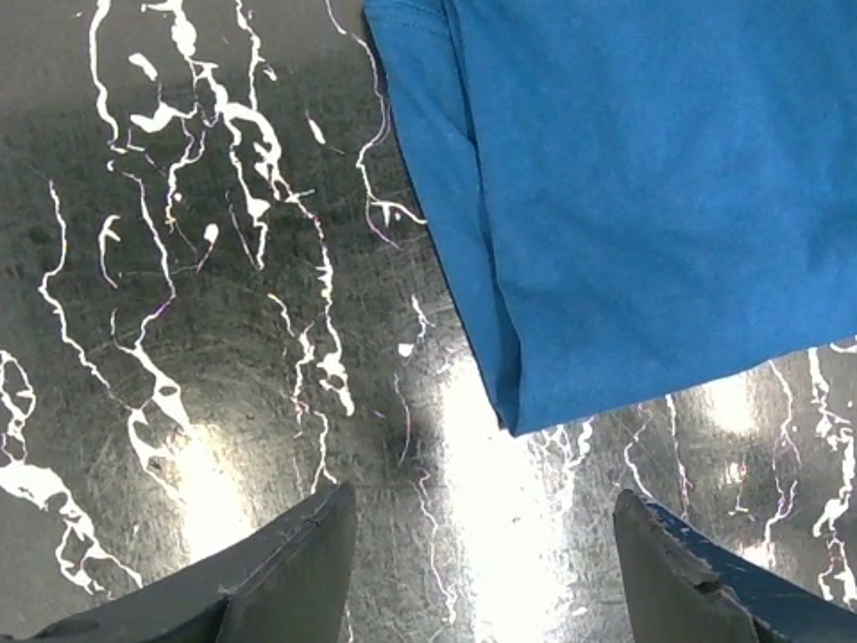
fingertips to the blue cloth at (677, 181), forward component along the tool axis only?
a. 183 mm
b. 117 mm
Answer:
a.
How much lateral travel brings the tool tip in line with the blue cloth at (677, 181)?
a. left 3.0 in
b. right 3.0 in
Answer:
b.
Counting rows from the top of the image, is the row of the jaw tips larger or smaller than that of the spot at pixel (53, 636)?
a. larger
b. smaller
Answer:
b.
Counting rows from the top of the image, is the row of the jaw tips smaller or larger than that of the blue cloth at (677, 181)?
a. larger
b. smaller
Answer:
a.
